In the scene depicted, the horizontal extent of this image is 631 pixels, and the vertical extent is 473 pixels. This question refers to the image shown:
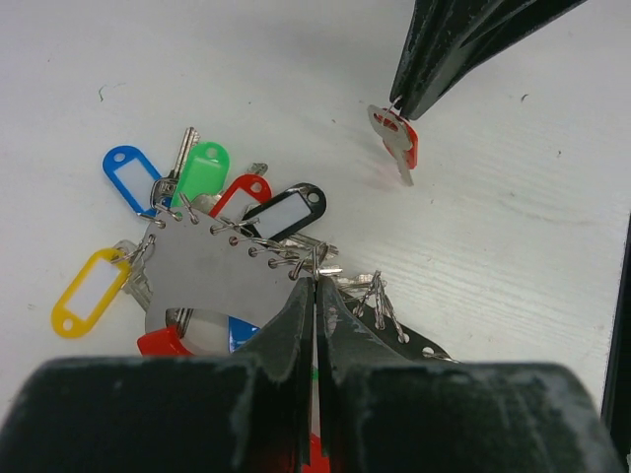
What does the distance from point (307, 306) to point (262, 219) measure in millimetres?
98

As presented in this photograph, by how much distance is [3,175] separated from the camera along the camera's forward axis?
0.689 feet

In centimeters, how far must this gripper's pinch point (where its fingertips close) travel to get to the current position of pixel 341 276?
5.1

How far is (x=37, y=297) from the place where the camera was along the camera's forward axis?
0.634ft

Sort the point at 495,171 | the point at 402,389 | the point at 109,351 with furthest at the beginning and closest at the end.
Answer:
the point at 495,171, the point at 109,351, the point at 402,389

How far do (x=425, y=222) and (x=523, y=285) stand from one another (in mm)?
60

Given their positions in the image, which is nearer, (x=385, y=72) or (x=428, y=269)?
(x=428, y=269)

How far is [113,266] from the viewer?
19.8 cm

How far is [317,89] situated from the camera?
22.6cm

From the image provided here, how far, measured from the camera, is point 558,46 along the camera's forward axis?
237 millimetres

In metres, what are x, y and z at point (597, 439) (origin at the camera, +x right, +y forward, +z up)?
(0.021, 0.029, -0.016)

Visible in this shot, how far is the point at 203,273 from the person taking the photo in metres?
0.173

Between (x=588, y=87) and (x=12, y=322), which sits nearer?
(x=12, y=322)

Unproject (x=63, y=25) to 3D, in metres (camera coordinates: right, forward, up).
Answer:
(-0.160, 0.236, 0.131)

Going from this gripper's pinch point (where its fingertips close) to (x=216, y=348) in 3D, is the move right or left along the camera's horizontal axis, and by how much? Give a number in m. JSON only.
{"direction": "left", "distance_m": 0.050}

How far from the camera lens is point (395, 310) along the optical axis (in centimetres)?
19.4

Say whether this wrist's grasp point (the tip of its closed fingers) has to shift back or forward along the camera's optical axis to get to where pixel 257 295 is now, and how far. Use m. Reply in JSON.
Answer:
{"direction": "forward", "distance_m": 0.019}

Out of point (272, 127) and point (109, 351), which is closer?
point (109, 351)

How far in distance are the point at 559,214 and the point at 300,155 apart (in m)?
0.146

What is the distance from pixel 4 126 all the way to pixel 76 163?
5.0 centimetres

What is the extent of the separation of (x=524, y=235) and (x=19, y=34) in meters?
0.320

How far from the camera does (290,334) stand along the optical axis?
8.9 cm

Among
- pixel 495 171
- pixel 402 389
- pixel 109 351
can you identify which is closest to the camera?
pixel 402 389

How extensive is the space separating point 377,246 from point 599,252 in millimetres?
120

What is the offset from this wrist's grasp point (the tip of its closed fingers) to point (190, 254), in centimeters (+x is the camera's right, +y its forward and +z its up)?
(-5.7, 2.6, 1.1)

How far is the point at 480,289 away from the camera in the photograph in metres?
0.198

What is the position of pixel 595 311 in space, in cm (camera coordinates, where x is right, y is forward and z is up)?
(14.1, 19.6, -3.9)
